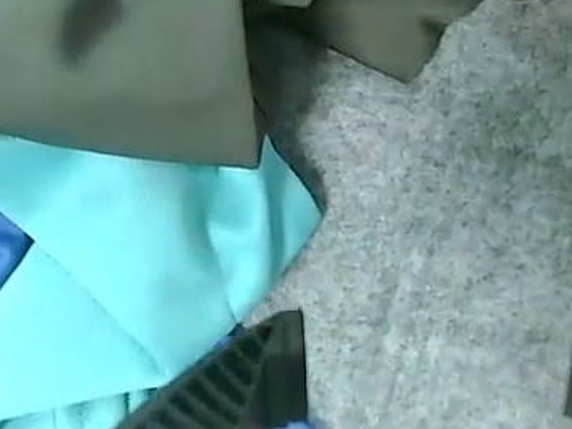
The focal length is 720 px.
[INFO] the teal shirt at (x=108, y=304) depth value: 18.1 cm
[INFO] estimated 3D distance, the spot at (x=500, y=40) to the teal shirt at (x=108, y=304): 12.1 cm
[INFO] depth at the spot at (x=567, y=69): 18.6 cm
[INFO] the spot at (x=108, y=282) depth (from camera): 18.0 cm
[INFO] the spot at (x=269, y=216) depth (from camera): 18.6 cm
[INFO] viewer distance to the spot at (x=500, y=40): 18.9 cm
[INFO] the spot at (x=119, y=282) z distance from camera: 17.9 cm
